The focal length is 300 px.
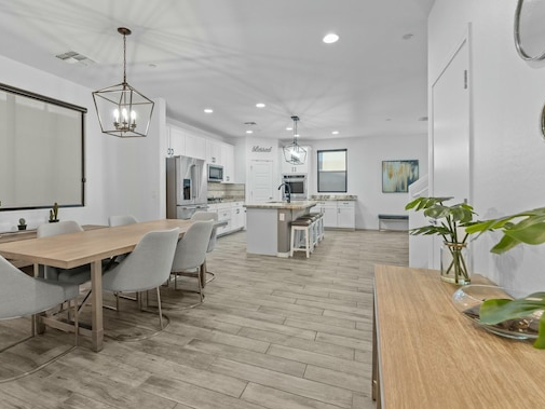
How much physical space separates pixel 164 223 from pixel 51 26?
2.24 m

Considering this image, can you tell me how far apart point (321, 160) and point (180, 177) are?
16.3 feet

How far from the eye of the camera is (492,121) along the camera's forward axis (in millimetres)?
1510

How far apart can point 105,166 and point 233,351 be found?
387 centimetres

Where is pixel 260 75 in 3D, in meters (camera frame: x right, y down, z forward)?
(-0.17, -1.72, 3.93)

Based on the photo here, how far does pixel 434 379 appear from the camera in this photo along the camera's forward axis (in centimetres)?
71

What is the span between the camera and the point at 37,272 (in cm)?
239

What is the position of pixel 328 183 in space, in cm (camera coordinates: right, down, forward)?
(161, -62, 897)

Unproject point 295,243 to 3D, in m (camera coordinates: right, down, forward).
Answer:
(0.37, 0.67, 5.29)

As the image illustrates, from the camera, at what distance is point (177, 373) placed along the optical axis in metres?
1.85

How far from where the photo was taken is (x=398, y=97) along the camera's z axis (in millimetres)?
5052

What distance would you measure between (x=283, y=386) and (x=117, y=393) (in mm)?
948

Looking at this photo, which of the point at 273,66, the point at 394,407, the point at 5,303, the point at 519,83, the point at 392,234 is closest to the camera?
the point at 394,407

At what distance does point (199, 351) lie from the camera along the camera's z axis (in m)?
2.11

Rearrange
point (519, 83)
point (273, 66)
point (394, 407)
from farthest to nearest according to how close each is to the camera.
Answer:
point (273, 66), point (519, 83), point (394, 407)

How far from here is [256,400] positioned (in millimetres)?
1667

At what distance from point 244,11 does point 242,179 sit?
19.1 feet

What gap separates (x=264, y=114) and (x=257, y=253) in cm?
274

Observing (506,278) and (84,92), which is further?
(84,92)

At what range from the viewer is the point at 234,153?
817 cm

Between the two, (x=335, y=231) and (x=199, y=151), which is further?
(x=335, y=231)

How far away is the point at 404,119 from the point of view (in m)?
6.54

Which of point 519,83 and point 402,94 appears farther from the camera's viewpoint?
point 402,94
